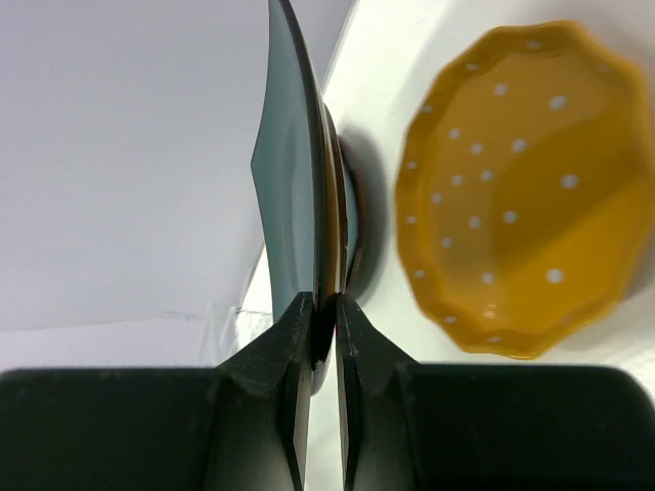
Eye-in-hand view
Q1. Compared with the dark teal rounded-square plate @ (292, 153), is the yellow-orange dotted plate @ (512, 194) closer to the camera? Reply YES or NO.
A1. NO

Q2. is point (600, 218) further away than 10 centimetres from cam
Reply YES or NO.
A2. YES

